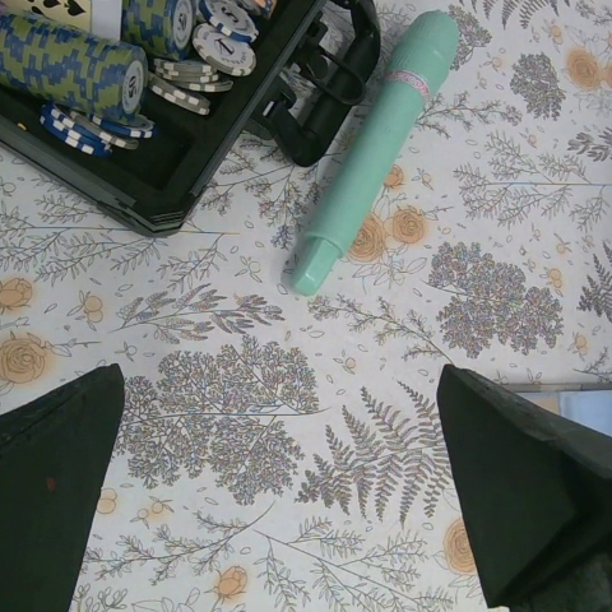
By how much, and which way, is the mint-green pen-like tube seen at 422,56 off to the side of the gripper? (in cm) right by 9.6 cm
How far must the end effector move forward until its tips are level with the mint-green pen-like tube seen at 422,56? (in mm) roughly 312 mm
